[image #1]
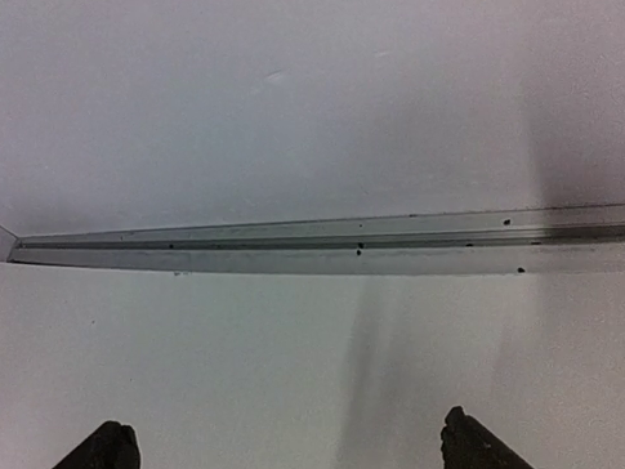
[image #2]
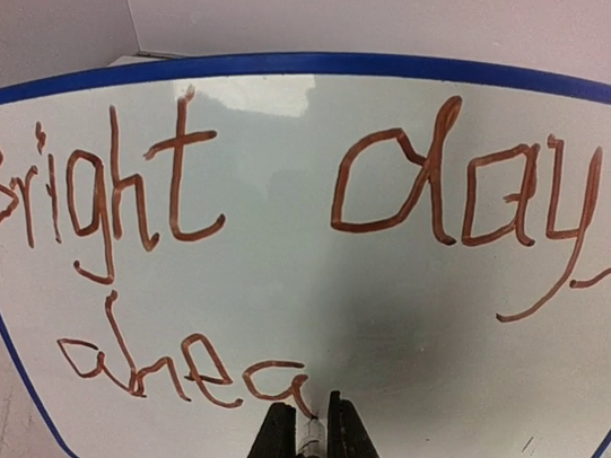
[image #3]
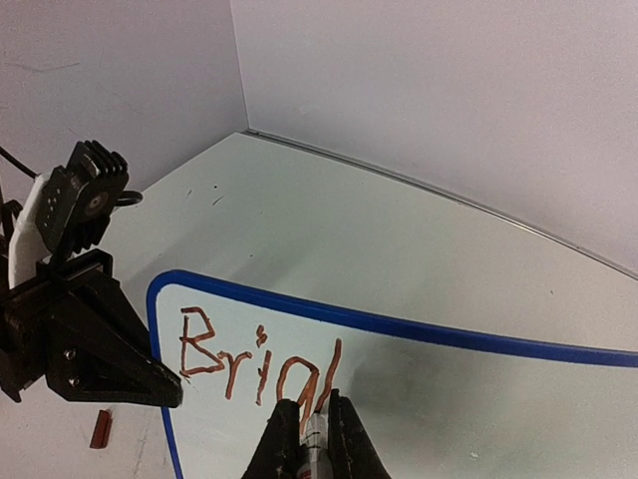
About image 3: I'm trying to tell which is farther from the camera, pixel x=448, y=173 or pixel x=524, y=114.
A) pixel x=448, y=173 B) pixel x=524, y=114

A)

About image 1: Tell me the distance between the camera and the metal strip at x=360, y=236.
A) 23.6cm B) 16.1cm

A)

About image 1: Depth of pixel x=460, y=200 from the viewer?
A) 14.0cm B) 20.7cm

B)

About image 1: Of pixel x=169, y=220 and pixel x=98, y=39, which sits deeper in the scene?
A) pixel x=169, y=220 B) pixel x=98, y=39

A)

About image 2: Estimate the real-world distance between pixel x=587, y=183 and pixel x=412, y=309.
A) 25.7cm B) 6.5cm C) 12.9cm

B)

